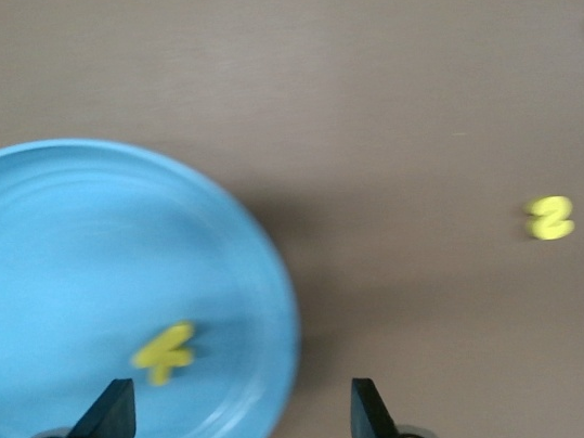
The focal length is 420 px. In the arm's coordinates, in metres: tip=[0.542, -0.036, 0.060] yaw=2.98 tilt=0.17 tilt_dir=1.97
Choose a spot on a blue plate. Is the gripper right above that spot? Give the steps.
Blue plate: at (67, 249)
Spot straight below the gripper: (239, 326)
Offset right in the image ≈ -0.083 m
Offset up in the image ≈ 0.045 m
Image right, in the arm's axes = (cos(yaw), sin(yaw)) = (cos(2.98), sin(2.98)) = (-0.987, 0.161)
Image up, in the arm's axes = (-sin(yaw), cos(yaw)) = (-0.161, -0.987)
Move = offset right * image right + offset up * image up = -0.083 * (-0.987, 0.161) + 0.045 * (-0.161, -0.987) = (0.075, -0.058) m
New position = tip + move = (0.542, -0.036) + (0.075, -0.058) = (0.617, -0.094) m
Distance to move = sqrt(0.075^2 + (-0.058)^2) = 0.095 m
Lined up (within 0.02 m)? 0.095 >= 0.02, so no
